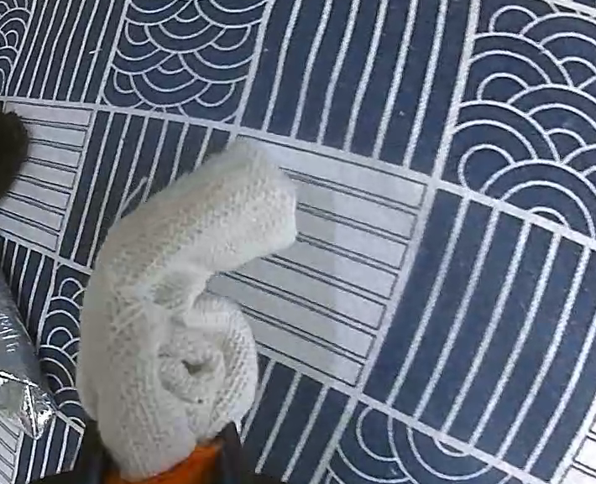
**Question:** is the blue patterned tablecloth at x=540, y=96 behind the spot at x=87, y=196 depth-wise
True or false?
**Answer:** false

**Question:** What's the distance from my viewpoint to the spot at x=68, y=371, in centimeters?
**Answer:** 21.8 centimeters

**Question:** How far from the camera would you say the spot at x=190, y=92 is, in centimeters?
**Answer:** 19.9 centimeters

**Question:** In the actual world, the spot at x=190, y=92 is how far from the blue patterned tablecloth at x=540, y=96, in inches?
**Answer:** 5.2 inches

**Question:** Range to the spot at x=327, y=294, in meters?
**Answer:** 0.174 meters

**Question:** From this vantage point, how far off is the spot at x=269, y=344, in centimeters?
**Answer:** 18.1 centimeters

